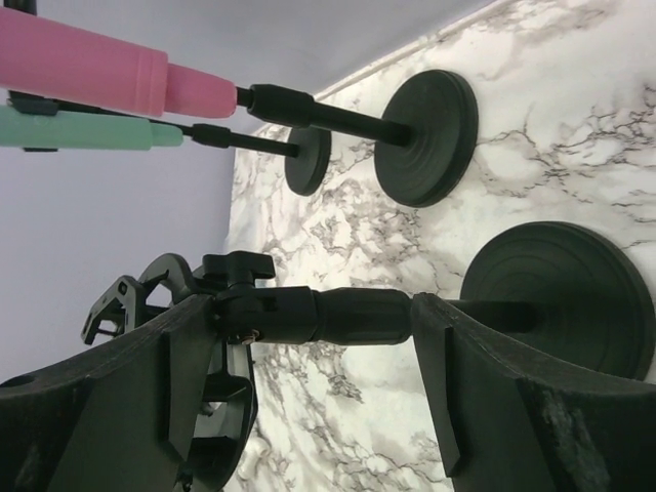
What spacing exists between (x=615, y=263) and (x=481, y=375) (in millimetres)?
154

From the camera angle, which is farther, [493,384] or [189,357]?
[189,357]

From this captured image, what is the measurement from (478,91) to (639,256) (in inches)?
6.16

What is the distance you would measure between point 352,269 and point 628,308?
0.870ft

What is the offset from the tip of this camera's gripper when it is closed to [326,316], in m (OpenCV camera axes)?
(0.004, 0.007, 0.011)

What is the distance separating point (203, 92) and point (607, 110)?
21.1 centimetres

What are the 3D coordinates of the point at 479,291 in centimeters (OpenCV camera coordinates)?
(9.5, 2.8, 25.8)

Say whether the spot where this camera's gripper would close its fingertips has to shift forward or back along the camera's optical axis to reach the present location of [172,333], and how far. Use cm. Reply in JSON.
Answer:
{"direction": "back", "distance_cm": 4.3}

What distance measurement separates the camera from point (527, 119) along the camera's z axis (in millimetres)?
252

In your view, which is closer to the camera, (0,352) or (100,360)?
(100,360)

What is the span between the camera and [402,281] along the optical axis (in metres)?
0.351

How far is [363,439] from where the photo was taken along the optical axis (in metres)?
0.387

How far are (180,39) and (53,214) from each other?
528 mm

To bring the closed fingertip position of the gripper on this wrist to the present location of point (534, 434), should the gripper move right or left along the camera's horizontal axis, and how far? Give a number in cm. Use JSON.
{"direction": "right", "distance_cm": 3.7}

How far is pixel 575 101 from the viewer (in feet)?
0.739

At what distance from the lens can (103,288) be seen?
804 mm

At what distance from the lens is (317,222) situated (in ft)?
1.643

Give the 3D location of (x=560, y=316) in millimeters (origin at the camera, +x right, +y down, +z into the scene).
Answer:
(120, 36, 209)

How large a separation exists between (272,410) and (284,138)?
1.341ft

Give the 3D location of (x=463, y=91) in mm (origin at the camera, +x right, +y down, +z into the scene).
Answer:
(96, -112, 287)

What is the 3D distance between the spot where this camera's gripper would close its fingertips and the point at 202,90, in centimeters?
12.7

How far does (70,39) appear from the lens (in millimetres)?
172

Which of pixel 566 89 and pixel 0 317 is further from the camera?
pixel 0 317

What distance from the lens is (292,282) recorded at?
554 mm

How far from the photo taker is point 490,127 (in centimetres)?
27.7

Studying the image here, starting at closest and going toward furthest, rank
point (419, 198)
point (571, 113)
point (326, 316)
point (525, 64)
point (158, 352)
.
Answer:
point (158, 352), point (326, 316), point (571, 113), point (525, 64), point (419, 198)

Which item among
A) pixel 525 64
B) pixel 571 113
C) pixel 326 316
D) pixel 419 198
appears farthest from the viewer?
pixel 419 198
